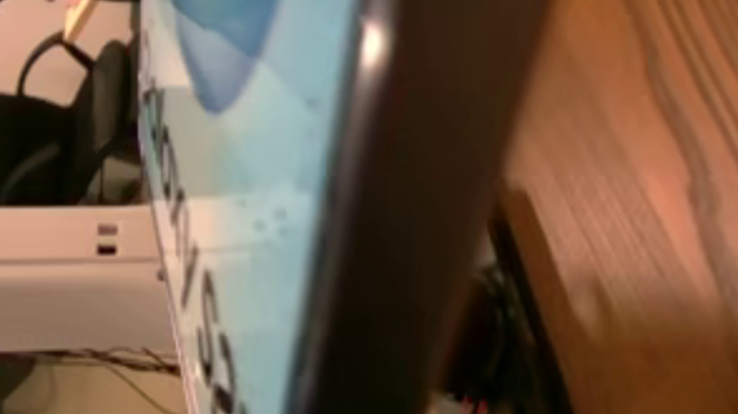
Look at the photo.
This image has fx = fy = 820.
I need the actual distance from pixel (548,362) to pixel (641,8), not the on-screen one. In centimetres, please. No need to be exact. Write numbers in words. Twenty centimetres.
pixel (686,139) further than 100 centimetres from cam Nope.
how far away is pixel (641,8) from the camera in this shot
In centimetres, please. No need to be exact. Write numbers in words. Forty-five centimetres.
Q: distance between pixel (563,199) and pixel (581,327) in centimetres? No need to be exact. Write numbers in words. Seven centimetres.
